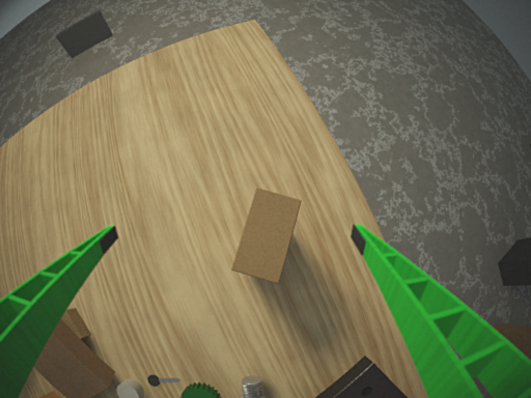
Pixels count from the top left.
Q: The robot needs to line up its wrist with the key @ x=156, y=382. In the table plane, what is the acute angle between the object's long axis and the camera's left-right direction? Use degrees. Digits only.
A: 21
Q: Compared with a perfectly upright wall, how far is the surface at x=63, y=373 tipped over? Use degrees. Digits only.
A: 69
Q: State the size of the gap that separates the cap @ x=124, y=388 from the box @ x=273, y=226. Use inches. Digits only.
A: 9
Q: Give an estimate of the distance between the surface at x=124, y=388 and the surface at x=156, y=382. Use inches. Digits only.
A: 2
